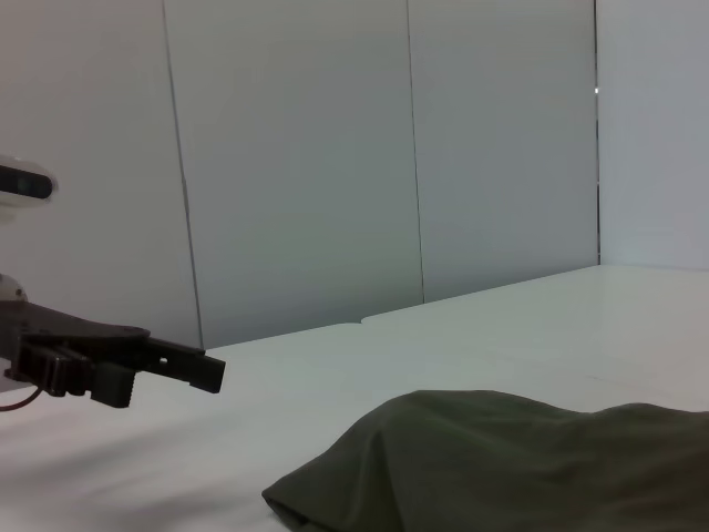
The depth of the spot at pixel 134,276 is ninety-five centimetres.
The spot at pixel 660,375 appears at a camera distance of sixty-four centimetres.
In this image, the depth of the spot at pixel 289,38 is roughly one hundred four centimetres.
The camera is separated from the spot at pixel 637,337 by seventy-nine centimetres.
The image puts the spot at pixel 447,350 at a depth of eighty centimetres.
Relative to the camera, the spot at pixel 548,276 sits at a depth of one hundred thirty centimetres.
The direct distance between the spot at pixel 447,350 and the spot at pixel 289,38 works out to fifty-five centimetres.
